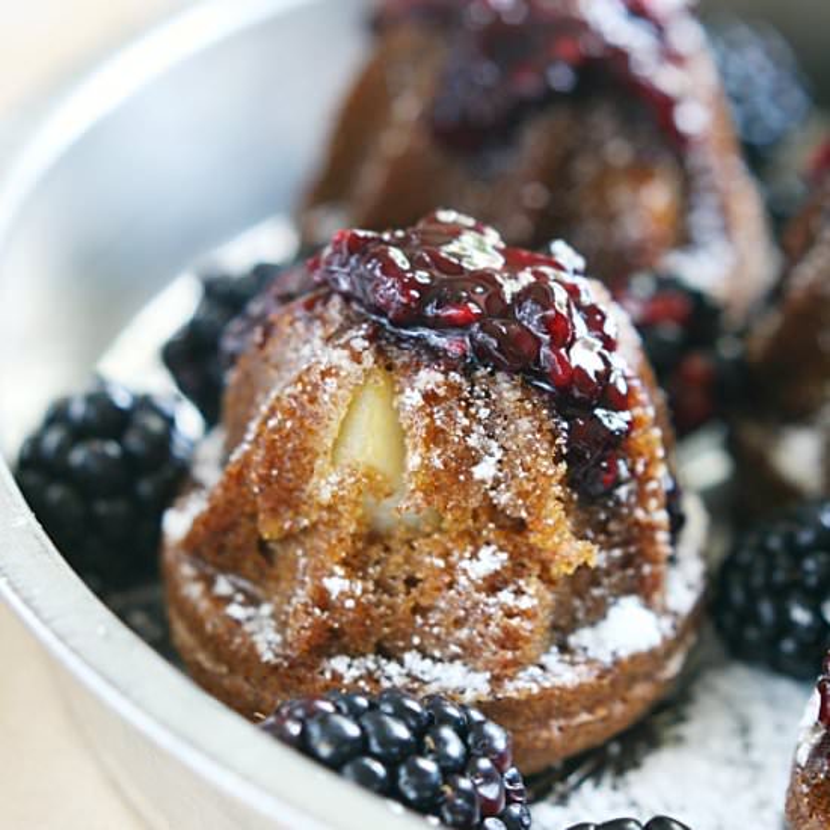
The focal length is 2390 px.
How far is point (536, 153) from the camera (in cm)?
34.7
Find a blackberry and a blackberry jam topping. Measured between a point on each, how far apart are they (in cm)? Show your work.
Blackberry: at (104, 480), depth ≈ 30.1 cm
Blackberry jam topping: at (498, 320), depth ≈ 26.2 cm
Difference in the image plane ≈ 5.2 cm
Depth difference = 30.1 − 26.2 = 3.9 cm
Total distance = √(difference in the image plane² + depth difference²) = √(5.2² + 3.9²) = 6.5 cm
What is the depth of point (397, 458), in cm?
26.7
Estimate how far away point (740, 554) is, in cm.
30.1
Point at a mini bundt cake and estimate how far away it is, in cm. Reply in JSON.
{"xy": [439, 497], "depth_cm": 26.5}
